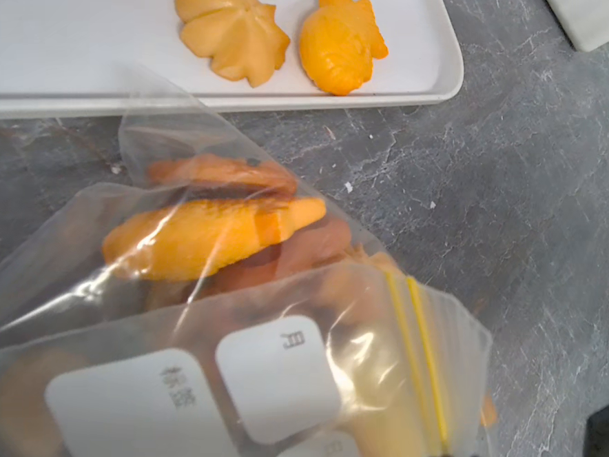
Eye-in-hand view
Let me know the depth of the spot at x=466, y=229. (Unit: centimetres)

around 24.6 centimetres

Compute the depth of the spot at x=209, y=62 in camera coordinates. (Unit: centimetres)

around 19.3 centimetres

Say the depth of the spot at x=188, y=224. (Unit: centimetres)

around 13.6 centimetres

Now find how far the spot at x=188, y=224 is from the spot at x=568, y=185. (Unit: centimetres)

around 30.1 centimetres

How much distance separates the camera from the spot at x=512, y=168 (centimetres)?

around 28.7 centimetres

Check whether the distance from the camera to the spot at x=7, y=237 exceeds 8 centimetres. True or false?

true

